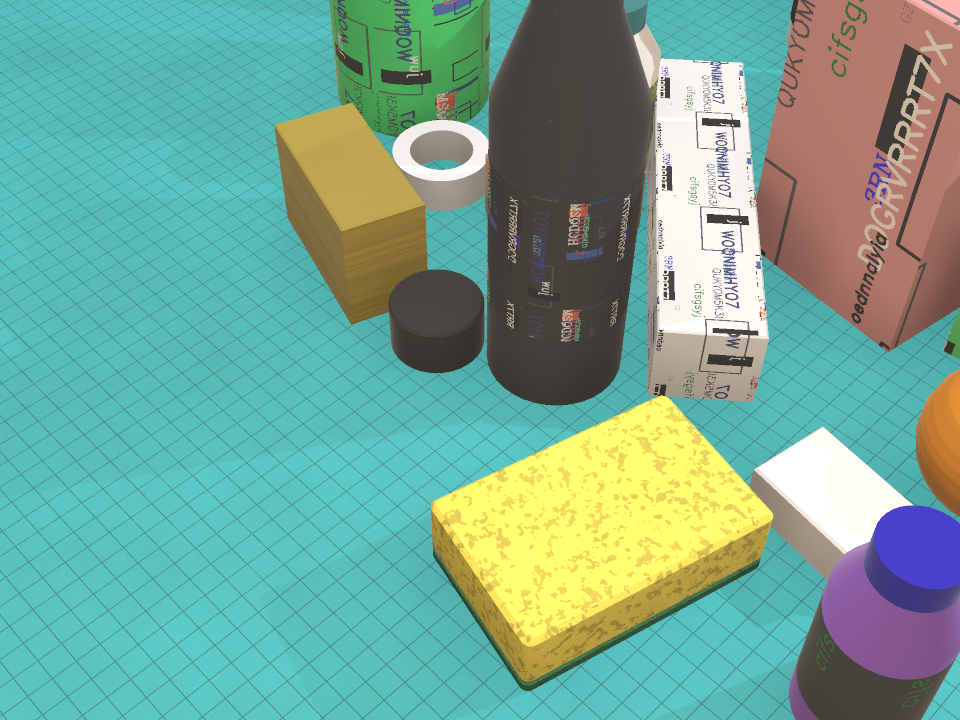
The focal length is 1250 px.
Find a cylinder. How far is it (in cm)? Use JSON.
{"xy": [436, 320], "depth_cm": 53.7}
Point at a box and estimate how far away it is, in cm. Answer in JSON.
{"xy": [351, 208], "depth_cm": 53.7}
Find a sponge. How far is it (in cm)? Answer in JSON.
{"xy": [597, 539], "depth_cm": 45.0}
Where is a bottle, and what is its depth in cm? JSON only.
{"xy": [884, 623], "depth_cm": 37.7}
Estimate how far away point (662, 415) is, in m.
0.490
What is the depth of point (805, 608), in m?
0.471
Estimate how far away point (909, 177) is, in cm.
50.2
